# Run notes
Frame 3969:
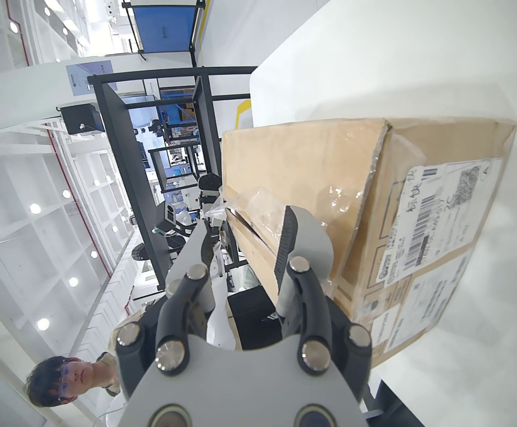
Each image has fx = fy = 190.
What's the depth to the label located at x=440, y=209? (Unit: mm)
about 122 mm
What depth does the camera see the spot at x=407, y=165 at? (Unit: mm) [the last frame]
about 94 mm
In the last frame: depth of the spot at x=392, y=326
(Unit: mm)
about 168 mm
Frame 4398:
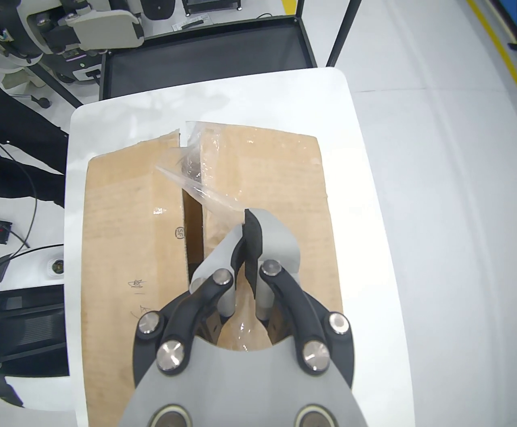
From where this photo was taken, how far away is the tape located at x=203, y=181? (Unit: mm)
about 156 mm
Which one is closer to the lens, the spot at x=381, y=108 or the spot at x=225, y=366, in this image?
the spot at x=225, y=366
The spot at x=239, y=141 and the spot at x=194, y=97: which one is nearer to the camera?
the spot at x=239, y=141
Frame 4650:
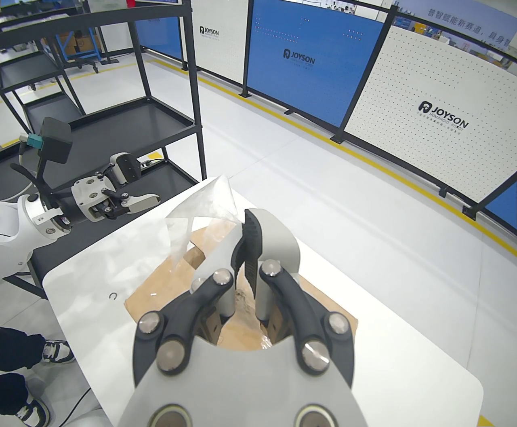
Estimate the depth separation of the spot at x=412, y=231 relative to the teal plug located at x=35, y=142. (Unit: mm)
about 1253 mm
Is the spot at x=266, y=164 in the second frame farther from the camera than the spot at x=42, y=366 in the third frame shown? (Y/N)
N
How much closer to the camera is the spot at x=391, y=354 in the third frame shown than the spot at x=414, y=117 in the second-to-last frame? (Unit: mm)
619 mm
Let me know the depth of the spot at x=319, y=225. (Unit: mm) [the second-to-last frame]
about 175 mm
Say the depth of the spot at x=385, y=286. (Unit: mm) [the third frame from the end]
about 136 mm
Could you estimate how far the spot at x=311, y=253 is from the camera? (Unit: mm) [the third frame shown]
about 556 mm
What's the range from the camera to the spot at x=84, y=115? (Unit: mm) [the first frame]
about 3011 mm
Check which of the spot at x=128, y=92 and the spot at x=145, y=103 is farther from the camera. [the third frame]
the spot at x=128, y=92
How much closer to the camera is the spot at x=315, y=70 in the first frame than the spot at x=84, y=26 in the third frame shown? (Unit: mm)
63 mm
